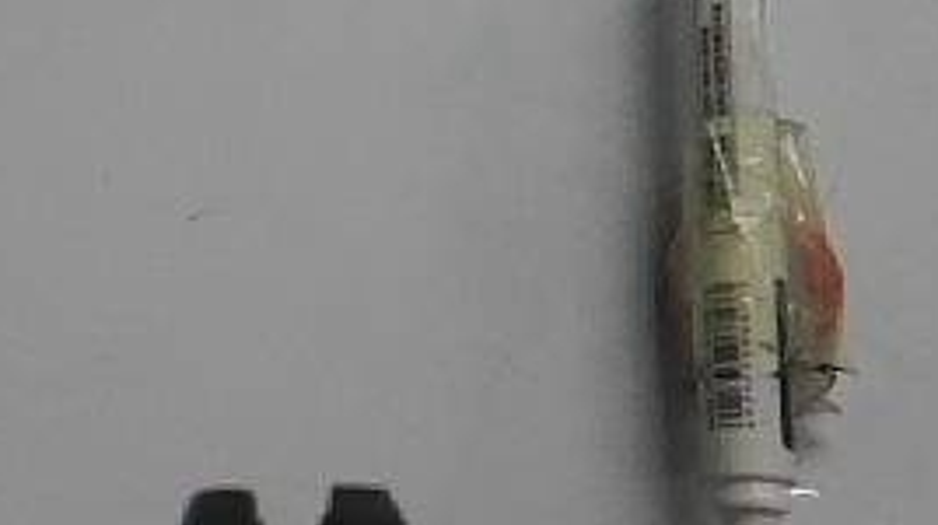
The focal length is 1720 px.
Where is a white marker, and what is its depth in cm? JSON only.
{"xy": [733, 190], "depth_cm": 28.5}
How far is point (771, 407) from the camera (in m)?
0.274
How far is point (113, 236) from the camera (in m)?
0.310
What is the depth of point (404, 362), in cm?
30.2
